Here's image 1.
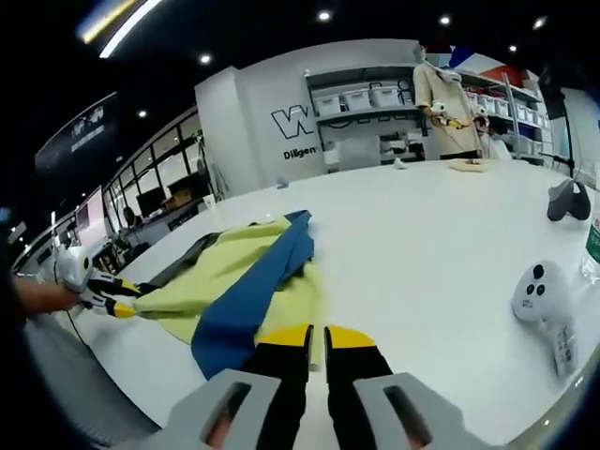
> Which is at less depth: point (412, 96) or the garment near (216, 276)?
the garment near (216, 276)
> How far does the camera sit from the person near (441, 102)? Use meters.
roughly 0.804 m
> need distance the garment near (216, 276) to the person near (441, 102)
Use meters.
roughly 1.392 m
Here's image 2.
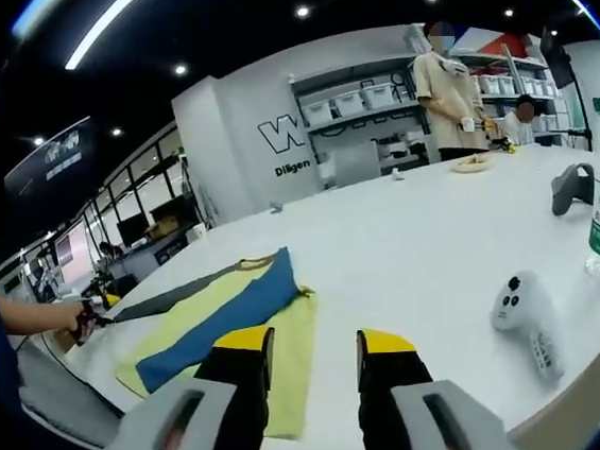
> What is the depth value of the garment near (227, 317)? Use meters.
roughly 0.361 m
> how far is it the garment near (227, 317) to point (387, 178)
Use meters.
roughly 0.992 m
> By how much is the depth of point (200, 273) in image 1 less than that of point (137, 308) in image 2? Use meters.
0.180 m
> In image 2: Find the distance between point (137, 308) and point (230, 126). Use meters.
roughly 2.725 m
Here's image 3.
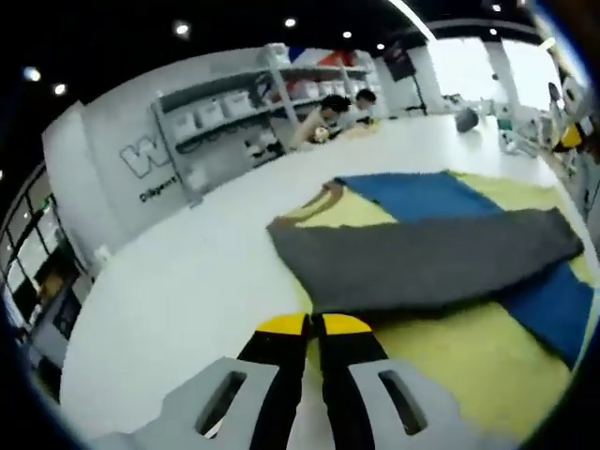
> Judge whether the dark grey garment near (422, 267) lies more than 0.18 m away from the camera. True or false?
false
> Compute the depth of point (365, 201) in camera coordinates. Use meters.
roughly 0.278 m
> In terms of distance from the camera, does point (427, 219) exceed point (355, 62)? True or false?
false
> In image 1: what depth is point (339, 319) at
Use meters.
roughly 0.189 m
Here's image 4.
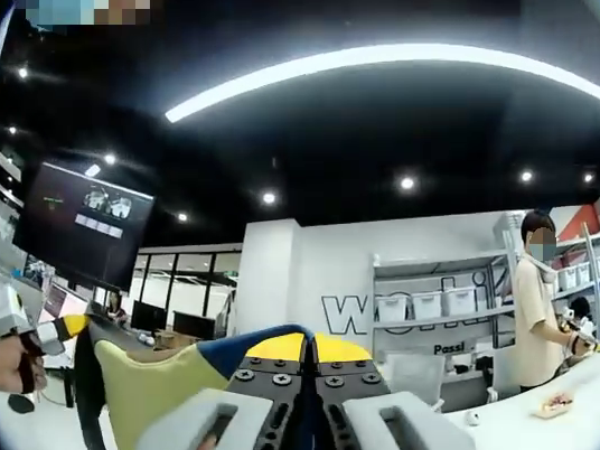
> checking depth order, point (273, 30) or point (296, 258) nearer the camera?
point (273, 30)
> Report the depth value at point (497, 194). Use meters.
roughly 2.616 m
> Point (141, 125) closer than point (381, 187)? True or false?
true
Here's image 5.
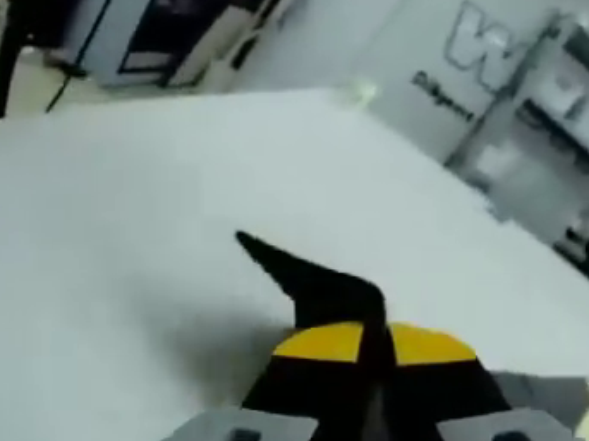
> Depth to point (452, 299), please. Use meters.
roughly 0.356 m
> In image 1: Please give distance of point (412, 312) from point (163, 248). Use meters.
roughly 0.800 m
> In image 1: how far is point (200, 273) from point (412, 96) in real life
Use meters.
roughly 3.169 m
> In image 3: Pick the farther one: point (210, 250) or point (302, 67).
point (302, 67)
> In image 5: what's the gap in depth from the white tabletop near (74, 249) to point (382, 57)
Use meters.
roughly 2.203 m
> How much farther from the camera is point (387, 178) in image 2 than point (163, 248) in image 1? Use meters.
0.464 m
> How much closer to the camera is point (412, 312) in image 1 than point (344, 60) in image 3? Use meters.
3.240 m
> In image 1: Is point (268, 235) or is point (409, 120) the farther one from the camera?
point (409, 120)
